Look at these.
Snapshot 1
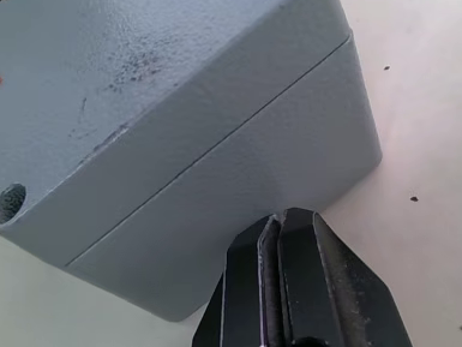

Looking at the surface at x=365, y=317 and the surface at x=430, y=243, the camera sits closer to the surface at x=365, y=317.
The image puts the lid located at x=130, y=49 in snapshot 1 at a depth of 8.5 centimeters.
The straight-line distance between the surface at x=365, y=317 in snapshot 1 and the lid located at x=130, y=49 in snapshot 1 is 5.9 centimeters.
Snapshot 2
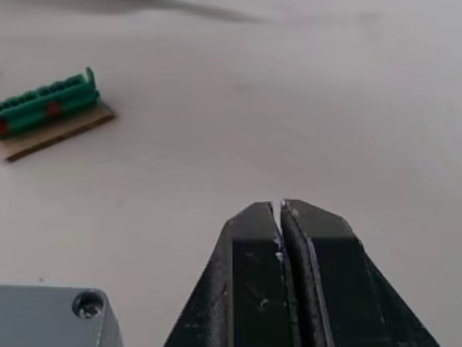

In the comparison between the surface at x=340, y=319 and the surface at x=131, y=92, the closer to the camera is the surface at x=340, y=319.
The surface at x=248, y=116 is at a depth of 27.2 centimeters.
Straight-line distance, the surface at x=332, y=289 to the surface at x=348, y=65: 24.4 centimeters.
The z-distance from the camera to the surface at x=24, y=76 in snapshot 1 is 9.8 centimeters.
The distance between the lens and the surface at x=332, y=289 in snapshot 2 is 6.9 centimeters.
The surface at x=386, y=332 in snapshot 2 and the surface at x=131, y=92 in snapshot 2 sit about 22.9 centimeters from each other.
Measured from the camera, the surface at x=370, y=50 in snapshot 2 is 30.8 centimeters away.
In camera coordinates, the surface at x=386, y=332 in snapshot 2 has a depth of 6.5 centimeters.
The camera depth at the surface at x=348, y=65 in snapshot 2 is 29.9 centimeters.
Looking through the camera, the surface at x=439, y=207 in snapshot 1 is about 10.5 centimeters away.
